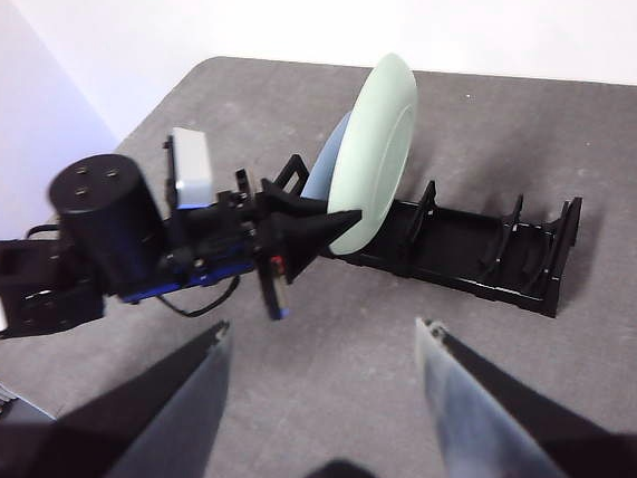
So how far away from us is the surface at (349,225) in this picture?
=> 43.6 cm.
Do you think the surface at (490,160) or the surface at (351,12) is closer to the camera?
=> The surface at (490,160).
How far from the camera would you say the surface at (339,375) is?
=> 60.3 cm.
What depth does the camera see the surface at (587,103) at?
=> 75.2 cm.
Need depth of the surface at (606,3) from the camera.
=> 67.8 cm.
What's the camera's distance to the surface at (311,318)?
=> 66.4 cm.
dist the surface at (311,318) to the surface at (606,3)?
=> 58.8 cm.
